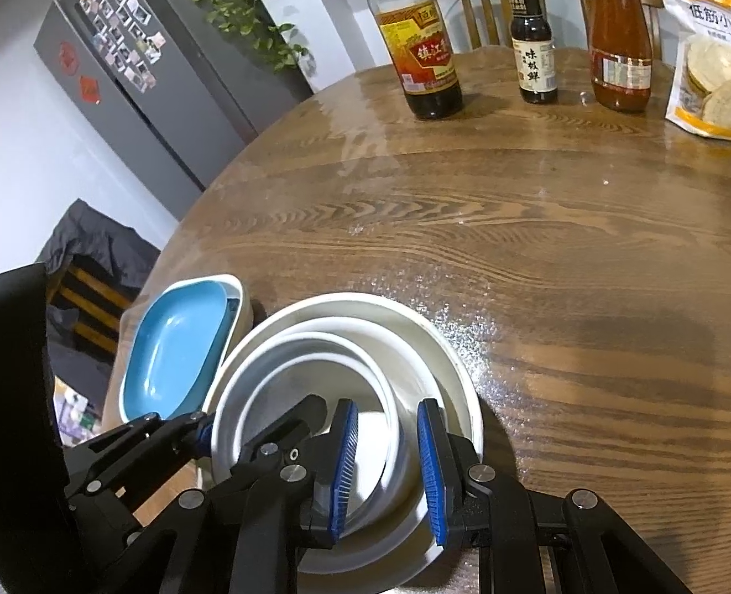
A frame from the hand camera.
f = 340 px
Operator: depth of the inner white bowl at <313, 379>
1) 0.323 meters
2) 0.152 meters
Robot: 2) 0.152 meters
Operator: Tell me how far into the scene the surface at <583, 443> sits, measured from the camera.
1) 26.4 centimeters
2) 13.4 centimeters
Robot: 2) 13.4 centimeters
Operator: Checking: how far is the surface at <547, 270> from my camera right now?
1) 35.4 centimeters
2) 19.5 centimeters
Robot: 2) 19.5 centimeters
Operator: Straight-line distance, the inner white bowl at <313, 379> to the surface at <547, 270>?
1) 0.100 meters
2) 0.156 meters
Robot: 2) 0.156 meters
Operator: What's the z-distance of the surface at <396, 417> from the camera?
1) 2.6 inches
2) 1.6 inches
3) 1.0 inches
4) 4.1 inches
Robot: 4) 4.1 inches
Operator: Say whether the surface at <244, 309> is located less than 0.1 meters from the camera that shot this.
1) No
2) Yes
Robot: 1) No
